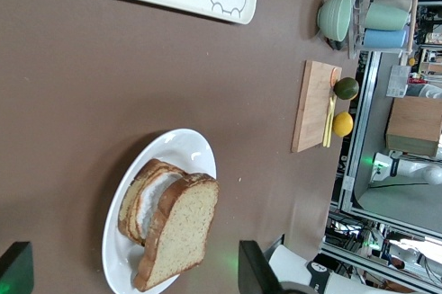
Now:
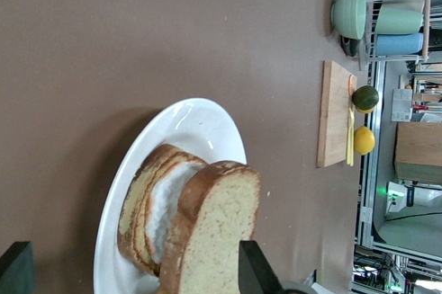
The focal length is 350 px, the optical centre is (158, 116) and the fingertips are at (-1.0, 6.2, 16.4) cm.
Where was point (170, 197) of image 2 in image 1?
[153, 198]
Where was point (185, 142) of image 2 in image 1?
[169, 155]
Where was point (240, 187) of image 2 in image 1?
[202, 192]
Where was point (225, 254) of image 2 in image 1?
[190, 234]
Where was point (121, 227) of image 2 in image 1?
[120, 216]
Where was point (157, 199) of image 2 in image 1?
[144, 199]
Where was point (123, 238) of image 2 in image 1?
[121, 223]
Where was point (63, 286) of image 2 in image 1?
[83, 252]
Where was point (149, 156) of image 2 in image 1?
[141, 169]
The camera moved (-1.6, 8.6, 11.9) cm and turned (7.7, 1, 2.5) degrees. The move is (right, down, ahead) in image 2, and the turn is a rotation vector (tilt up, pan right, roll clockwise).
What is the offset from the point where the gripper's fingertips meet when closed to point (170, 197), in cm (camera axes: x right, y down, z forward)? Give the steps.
Same point in image 1: (153, 198)
Lens distortion: small
Corrected for the turn = (153, 198) rotated by (-7.7, -1, -2.5) degrees = (151, 250)
Disparity in y = 250 - 197 = 53 px
Pixels from centre = 250 - 116 = 134 px
Depth = (focal length * move down - pixels from centre * move ahead) / disparity = (350 * 8.6 - 134 * 11.9) / 53 = (3010 - 1594.6) / 53 = 1415.4 / 53 = 26.7 cm
Right of the camera = (x - centre x) * depth / focal length = (170 - 158) * 26.7 / 350 = 0.9 cm
Down from the camera = (y - centre y) * depth / focal length = (197 - 116) * 26.7 / 350 = 6.2 cm
Offset = (right, down, depth) - fingertips = (0.9, 6.2, 26.7) - (-1.0, 6.2, 16.4) = (1.9, 0.0, 10.3) cm
Between the fingers? no
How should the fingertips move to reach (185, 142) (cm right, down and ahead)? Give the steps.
Same point in image 1: (169, 155)
Lens distortion: small
Corrected for the turn = (169, 155) rotated by (-7.7, -1, -2.5) degrees = (166, 203)
Disparity in y = 203 - 142 = 61 px
Pixels from centre = 203 - 116 = 87 px
Depth = (focal length * move down - pixels from centre * move ahead) / disparity = (350 * 8.6 - 87 * 11.9) / 61 = (3010 - 1035.3) / 61 = 1974.7 / 61 = 32.4 cm
Right of the camera = (x - centre x) * depth / focal length = (185 - 158) * 32.4 / 350 = 2.5 cm
Down from the camera = (y - centre y) * depth / focal length = (142 - 116) * 32.4 / 350 = 2.4 cm
Offset = (right, down, depth) - fingertips = (2.5, 2.4, 32.4) - (-1.0, 6.2, 16.4) = (3.5, -3.8, 16.0) cm
Between the fingers? no
